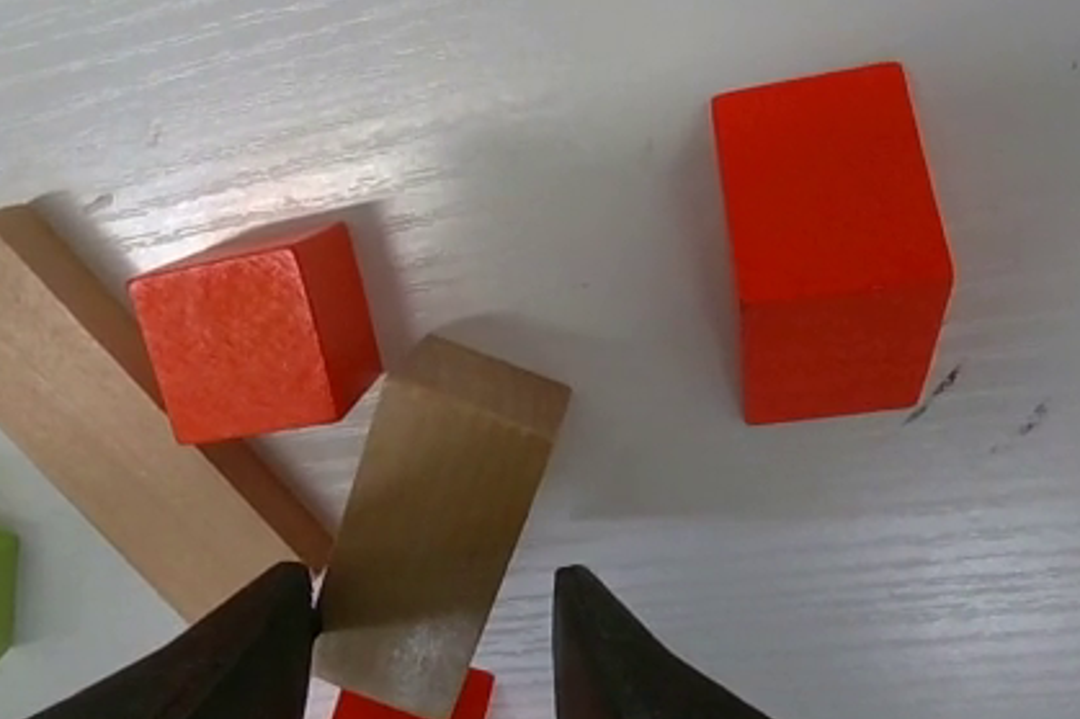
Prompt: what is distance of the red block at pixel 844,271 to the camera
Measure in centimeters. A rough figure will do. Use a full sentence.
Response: From the lens, the red block at pixel 844,271 is about 12 cm away.

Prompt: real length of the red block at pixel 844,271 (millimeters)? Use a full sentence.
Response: In the real world, the longest dimension of the red block at pixel 844,271 is about 47 mm.

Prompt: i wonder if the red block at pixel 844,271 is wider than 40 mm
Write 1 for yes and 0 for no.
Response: 0

